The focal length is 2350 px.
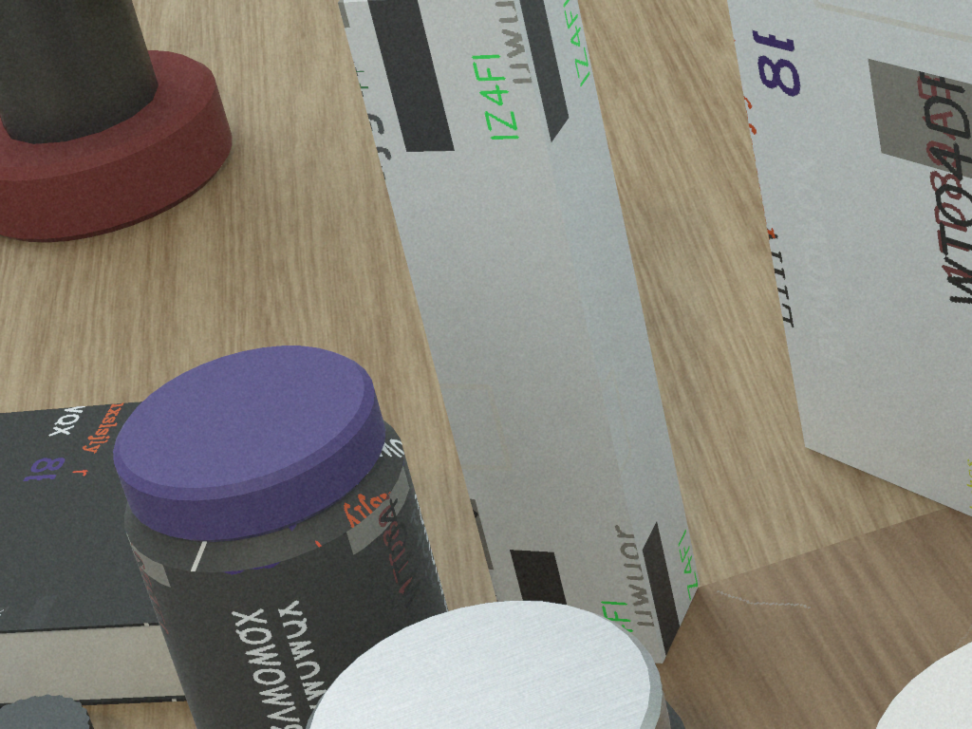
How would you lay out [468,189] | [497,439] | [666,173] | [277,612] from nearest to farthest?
[277,612] → [468,189] → [497,439] → [666,173]

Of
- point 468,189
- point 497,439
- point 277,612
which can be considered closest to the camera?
point 277,612

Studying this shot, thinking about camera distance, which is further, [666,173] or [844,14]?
[666,173]

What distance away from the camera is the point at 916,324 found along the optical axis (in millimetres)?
647

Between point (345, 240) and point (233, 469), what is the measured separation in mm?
384

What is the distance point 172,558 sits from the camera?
535 mm

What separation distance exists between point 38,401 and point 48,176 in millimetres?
126

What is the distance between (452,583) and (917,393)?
0.148 meters

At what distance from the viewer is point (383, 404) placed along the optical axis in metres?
0.794

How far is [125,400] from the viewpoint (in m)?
0.835

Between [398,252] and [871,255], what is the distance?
277 mm

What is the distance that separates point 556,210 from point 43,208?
422 millimetres

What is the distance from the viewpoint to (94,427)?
0.764 metres

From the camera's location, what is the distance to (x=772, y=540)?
26.87 inches

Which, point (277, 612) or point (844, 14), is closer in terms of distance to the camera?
point (277, 612)

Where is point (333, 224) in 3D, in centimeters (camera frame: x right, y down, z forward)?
(-5.9, -5.5, 91.8)

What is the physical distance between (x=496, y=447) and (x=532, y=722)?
176mm

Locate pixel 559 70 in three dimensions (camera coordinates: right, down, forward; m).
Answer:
(0.018, -0.071, 0.569)

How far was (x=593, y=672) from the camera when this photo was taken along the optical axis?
1.513 feet

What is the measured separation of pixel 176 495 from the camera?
0.525 metres

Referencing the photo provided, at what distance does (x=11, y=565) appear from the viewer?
2.311ft

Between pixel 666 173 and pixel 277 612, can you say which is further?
pixel 666 173

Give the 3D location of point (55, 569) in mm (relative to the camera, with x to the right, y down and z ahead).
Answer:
(-128, 61, 698)
